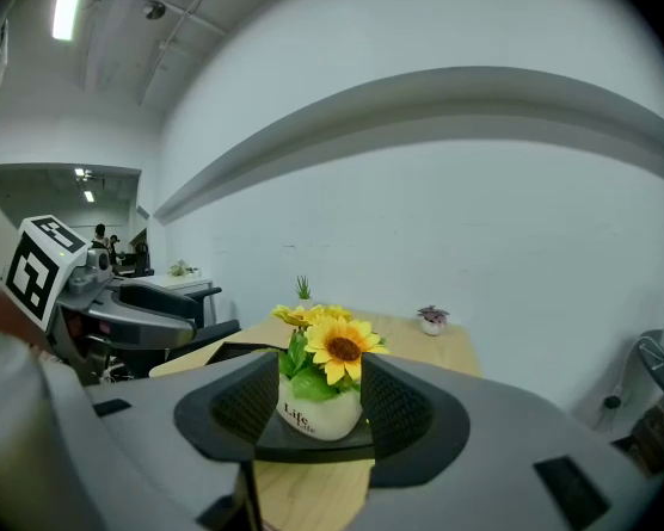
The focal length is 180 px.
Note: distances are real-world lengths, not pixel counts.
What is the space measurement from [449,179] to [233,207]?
110.7cm

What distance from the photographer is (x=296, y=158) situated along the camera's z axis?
0.744 m

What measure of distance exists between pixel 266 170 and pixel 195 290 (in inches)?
38.96

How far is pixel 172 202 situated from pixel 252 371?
2125mm

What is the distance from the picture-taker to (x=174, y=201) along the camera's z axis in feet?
4.433

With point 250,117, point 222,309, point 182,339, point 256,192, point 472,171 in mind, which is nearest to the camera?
point 182,339

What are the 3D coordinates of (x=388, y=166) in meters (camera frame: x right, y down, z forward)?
(0.201, -0.343, 0.573)

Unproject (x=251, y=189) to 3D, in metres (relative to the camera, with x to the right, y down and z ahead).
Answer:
(-0.445, -0.429, 0.903)

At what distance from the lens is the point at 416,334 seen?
49.1 cm

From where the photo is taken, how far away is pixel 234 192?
979 mm

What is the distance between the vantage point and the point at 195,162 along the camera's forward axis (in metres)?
0.944

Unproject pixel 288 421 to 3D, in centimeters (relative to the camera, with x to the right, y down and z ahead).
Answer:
(-5.6, 21.7, 19.9)

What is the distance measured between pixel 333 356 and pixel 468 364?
388mm

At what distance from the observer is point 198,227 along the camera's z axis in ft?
4.147

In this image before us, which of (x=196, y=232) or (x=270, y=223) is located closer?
(x=270, y=223)

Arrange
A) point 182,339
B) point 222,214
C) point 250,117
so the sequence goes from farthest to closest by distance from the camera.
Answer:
point 222,214 > point 250,117 > point 182,339

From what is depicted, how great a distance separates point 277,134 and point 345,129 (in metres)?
0.300

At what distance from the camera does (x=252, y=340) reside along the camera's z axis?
1.451 feet

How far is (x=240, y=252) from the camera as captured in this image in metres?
0.999

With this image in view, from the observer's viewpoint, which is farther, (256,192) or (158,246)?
(158,246)

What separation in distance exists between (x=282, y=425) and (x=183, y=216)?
6.623 feet

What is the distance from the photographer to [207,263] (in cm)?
123.3
